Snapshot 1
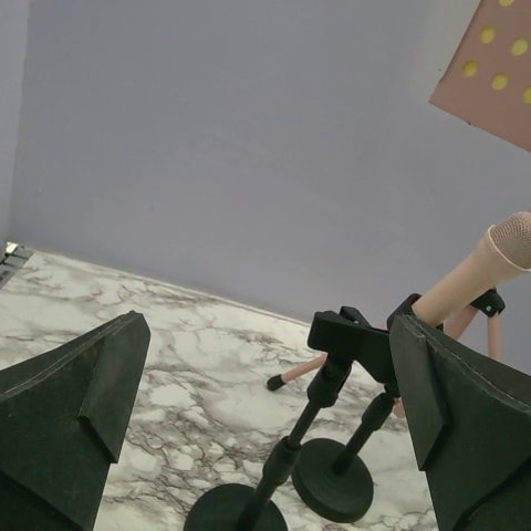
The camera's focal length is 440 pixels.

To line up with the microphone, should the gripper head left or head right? Right
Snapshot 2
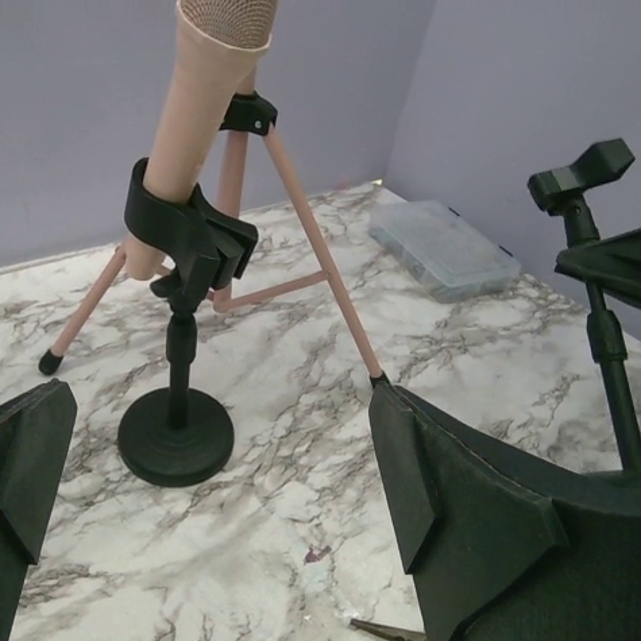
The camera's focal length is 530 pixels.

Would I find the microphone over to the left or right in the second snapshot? Left
